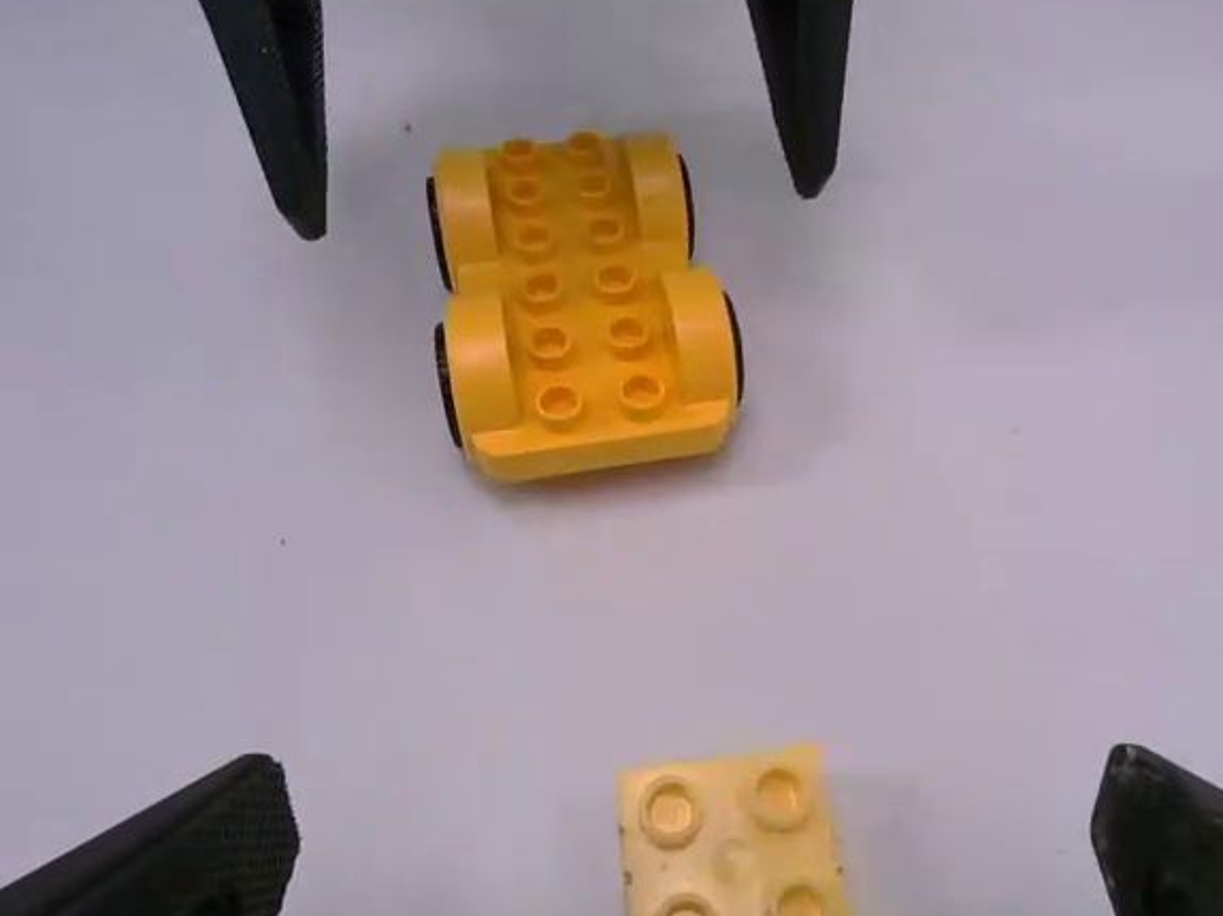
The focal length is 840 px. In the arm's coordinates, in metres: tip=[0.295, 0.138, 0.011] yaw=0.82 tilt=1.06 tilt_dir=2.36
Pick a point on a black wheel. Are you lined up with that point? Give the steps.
Black wheel: pixel (442, 363)
Spot straight below the gripper: (680, 853)
Error right in the image: about -0.046 m
Error up in the image: about 0.089 m
Image right, in the arm's axes = (cos(yaw), sin(yaw)) = (cos(0.82), sin(0.82)) = (0.682, 0.731)
Image up, in the arm's axes = (-sin(yaw), cos(yaw)) = (-0.731, 0.682)
Move = error right * image right + error up * image up = -0.046 * (0.682, 0.731) + 0.089 * (-0.731, 0.682) = (-0.096, 0.027) m
New position = tip + move = (0.295, 0.138) + (-0.096, 0.027) = (0.199, 0.165) m
Distance to move = sqrt((-0.096)^2 + 0.027^2) = 0.100 m
Lined up (within 0.02 m)? 0.100 >= 0.02, so no
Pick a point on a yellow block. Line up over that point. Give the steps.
Yellow block: pixel (736, 906)
Spot straight below the gripper: (680, 853)
Error right in the image: about 0.008 m
Error up in the image: about -0.007 m
Image right, in the arm's axes = (cos(yaw), sin(yaw)) = (cos(0.82), sin(0.82)) = (0.682, 0.731)
Image up, in the arm's axes = (-sin(yaw), cos(yaw)) = (-0.731, 0.682)
Move = error right * image right + error up * image up = 0.008 * (0.682, 0.731) + (-0.007) * (-0.731, 0.682) = (0.011, 0.001) m
New position = tip + move = (0.295, 0.138) + (0.011, 0.001) = (0.306, 0.139) m
Distance to move = sqrt(0.011^2 + 0.001^2) = 0.011 m
Lined up to begin with (within 0.02 m)? 0.011 < 0.02, so yes
